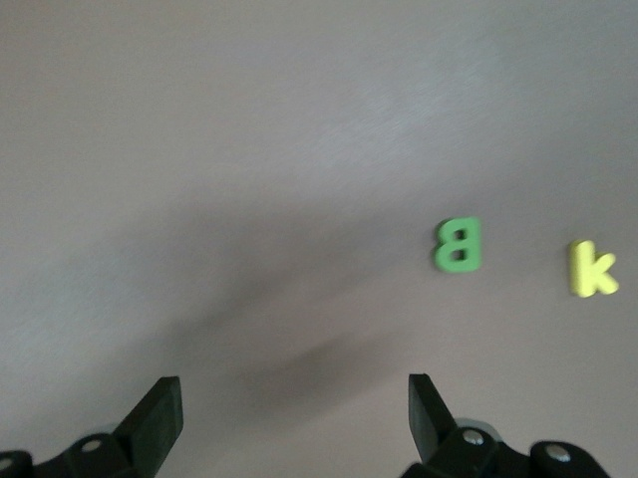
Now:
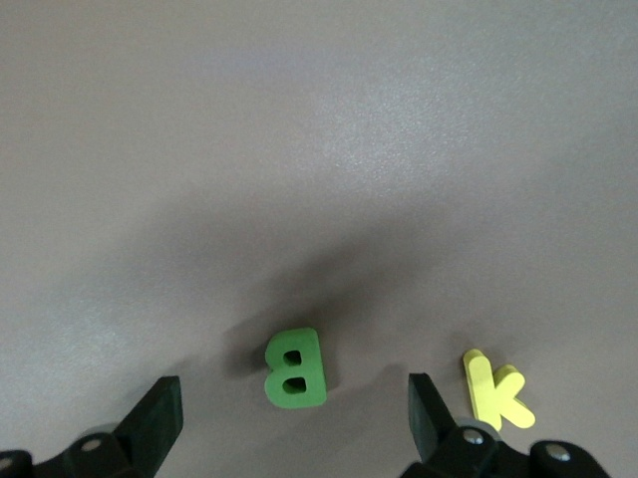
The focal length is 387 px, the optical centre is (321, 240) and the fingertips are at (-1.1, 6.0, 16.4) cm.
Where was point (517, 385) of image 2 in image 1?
[609, 263]
